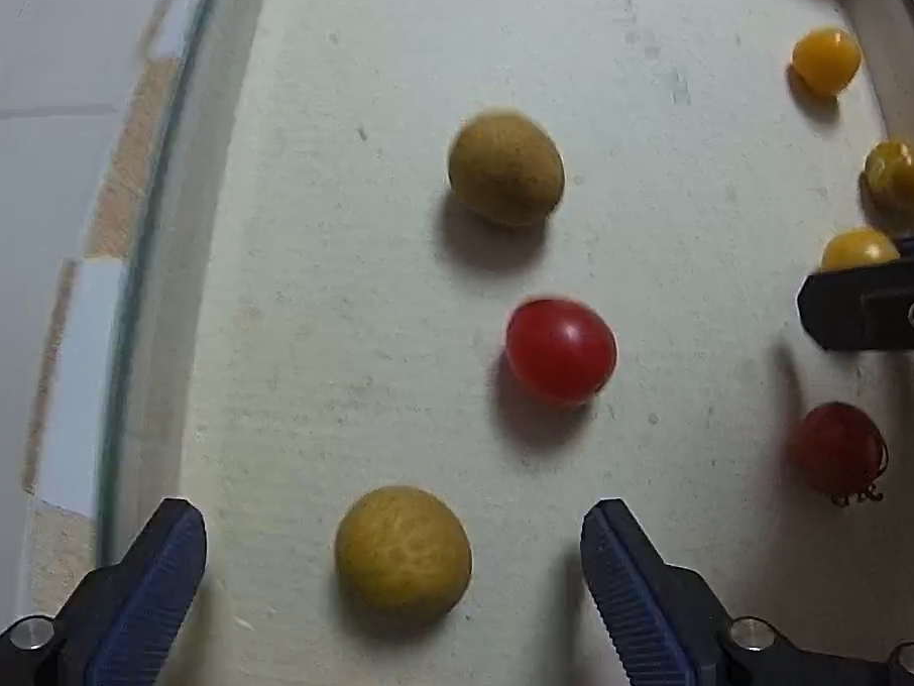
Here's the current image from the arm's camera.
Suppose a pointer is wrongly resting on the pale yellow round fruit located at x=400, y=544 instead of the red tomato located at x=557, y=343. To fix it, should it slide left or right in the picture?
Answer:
right
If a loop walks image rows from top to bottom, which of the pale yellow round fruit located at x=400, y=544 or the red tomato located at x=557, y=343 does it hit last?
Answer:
the pale yellow round fruit
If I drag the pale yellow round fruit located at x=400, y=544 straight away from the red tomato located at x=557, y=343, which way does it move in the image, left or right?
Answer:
left
